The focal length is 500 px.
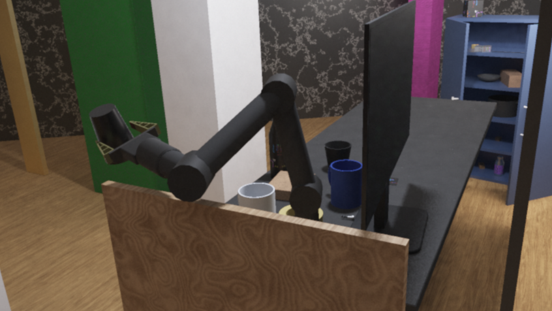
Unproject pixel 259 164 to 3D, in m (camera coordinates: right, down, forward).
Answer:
(-0.093, 0.053, 2.784)

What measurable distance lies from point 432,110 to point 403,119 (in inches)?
39.38

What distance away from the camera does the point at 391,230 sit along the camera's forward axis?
3.861 ft

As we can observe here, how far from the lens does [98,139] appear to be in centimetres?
104.3

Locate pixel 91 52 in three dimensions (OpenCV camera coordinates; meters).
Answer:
(-1.003, -0.557, 2.696)

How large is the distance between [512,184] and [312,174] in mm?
1971

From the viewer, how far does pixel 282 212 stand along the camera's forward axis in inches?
49.63

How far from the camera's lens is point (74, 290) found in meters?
2.094

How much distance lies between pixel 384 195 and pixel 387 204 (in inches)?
2.35

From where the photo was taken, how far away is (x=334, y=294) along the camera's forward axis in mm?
805

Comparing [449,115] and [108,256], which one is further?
[108,256]

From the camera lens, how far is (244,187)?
4.072ft

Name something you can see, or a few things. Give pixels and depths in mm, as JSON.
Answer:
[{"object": "cup", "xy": [110, 127], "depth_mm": 1025}, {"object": "monitor", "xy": [387, 124], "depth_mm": 1035}, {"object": "mug", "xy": [345, 183], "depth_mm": 1293}]

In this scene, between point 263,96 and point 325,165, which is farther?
point 325,165

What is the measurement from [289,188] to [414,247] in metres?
0.404

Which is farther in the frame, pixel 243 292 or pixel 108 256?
pixel 108 256

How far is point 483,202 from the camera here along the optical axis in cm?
270.7

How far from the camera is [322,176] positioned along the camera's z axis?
1538 millimetres
